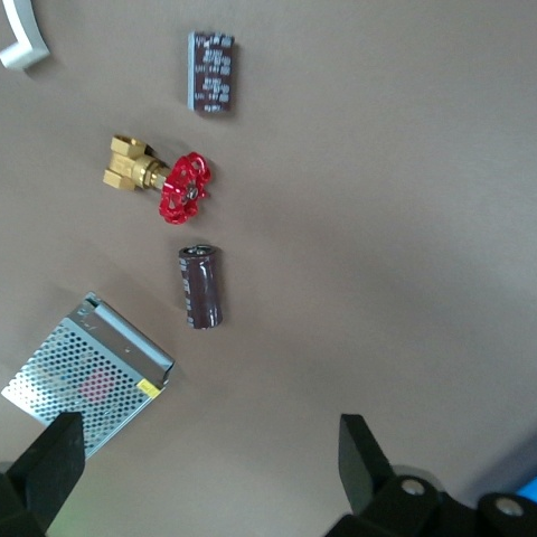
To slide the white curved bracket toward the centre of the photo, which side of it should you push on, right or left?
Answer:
left
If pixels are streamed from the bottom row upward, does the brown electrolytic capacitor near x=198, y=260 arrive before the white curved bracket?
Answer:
yes
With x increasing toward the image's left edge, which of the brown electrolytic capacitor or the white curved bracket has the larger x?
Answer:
the white curved bracket
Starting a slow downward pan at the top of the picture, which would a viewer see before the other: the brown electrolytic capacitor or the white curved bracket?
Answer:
the white curved bracket
